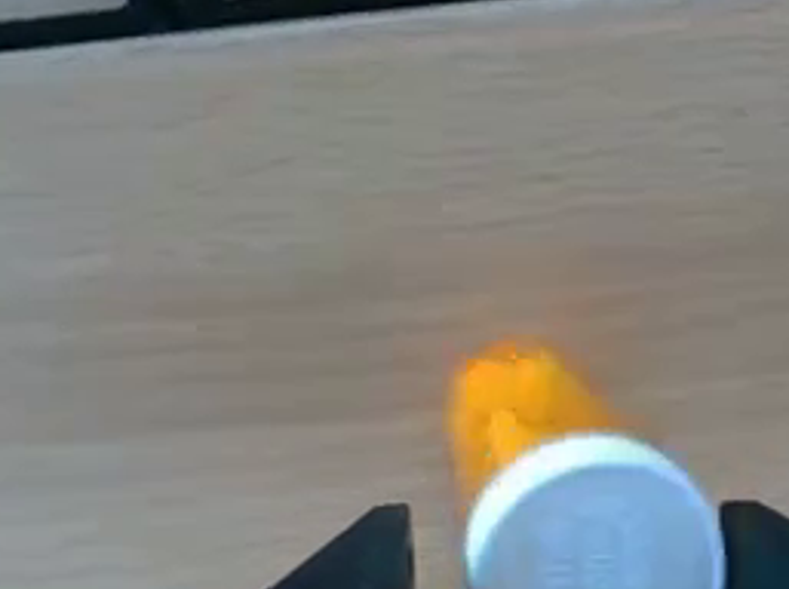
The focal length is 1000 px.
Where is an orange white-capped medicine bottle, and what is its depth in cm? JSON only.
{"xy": [594, 523], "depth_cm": 9.7}
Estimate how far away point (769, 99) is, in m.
0.153
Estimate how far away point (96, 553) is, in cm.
15.8
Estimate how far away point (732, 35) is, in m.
0.150
